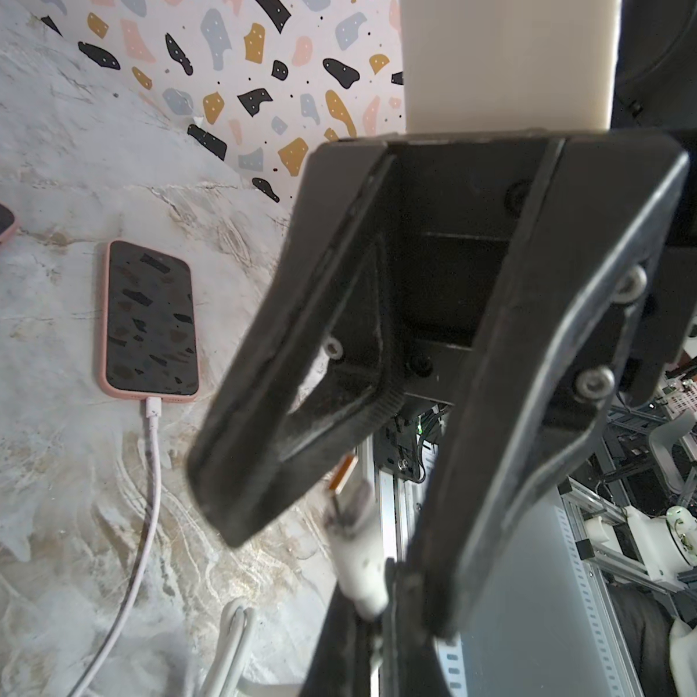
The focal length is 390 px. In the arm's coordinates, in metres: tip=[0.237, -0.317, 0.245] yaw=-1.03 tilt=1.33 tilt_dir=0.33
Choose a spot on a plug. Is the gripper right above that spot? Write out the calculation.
Plug: pixel (360, 556)
Going straight down, the gripper lands at: (109, 693)
Offset right in the image ≈ -0.025 m (as if seen from straight overhead; perspective puts the point's pixel right of the landing spot)
Offset up in the image ≈ -0.006 m (as if seen from straight overhead; perspective puts the point's pixel above the landing spot)
Image right, in the arm's axes = (cos(yaw), sin(yaw)) = (cos(-1.03), sin(-1.03)) = (0.515, -0.857)
Image up, in the arm's axes = (-sin(yaw), cos(yaw)) = (0.857, 0.515)
Move = offset right × image right + offset up × image up = -0.025 × (0.515, -0.857) + (-0.006) × (0.857, 0.515) = (-0.018, 0.018) m
New position = tip + move = (0.237, -0.317) + (-0.018, 0.018) = (0.219, -0.299) m
Length of the move = √((-0.018)² + 0.018²) = 0.025 m
Lined up (within 0.02 m)? 0.025 ≥ 0.02, so no
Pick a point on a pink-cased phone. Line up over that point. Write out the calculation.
Pink-cased phone: pixel (151, 321)
Going straight down, the gripper lands at: (109, 693)
Offset right in the image ≈ -0.073 m (as if seen from straight overhead; perspective puts the point's pixel right of the landing spot)
Offset up in the image ≈ 0.234 m
Image right, in the arm's axes = (cos(yaw), sin(yaw)) = (cos(-1.03), sin(-1.03)) = (0.515, -0.857)
Image up, in the arm's axes = (-sin(yaw), cos(yaw)) = (0.857, 0.515)
Move = offset right × image right + offset up × image up = -0.073 × (0.515, -0.857) + 0.234 × (0.857, 0.515) = (0.163, 0.183) m
New position = tip + move = (0.237, -0.317) + (0.163, 0.183) = (0.400, -0.134) m
Length of the move = √(0.163² + 0.183²) = 0.245 m
Lined up to begin with (within 0.02 m)? 0.245 ≥ 0.02, so no
